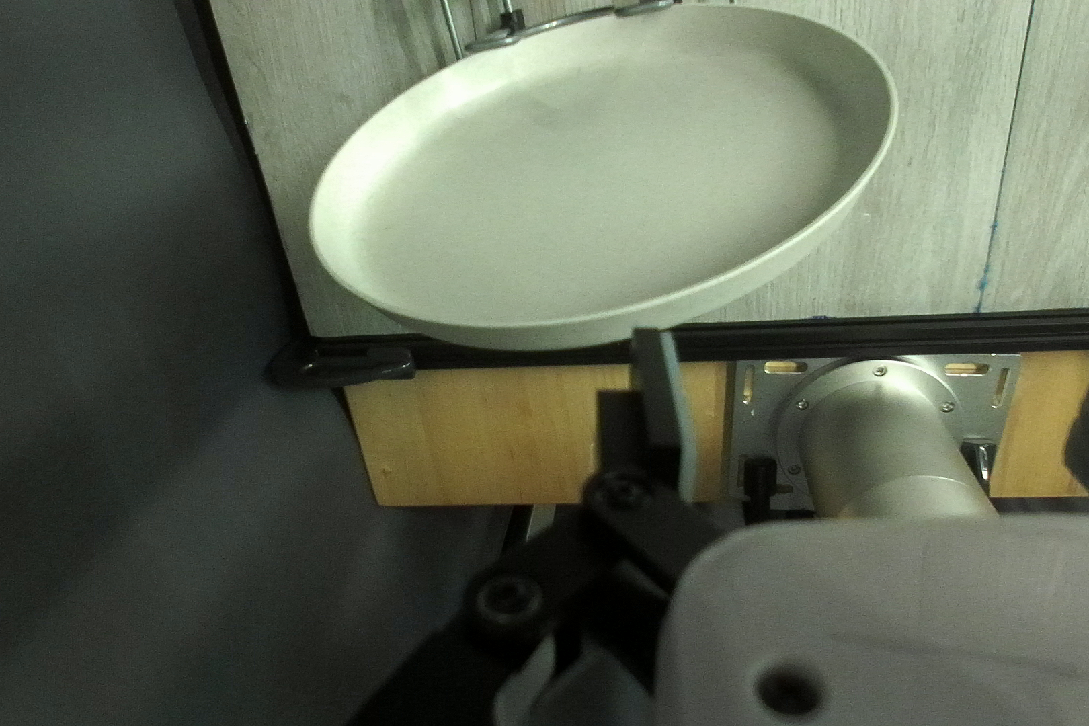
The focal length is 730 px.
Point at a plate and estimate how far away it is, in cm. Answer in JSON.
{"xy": [613, 176], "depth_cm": 33.7}
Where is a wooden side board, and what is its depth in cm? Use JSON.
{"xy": [493, 438], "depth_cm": 56.5}
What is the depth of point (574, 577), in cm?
9.9
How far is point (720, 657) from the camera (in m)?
0.069
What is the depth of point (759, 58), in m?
0.364
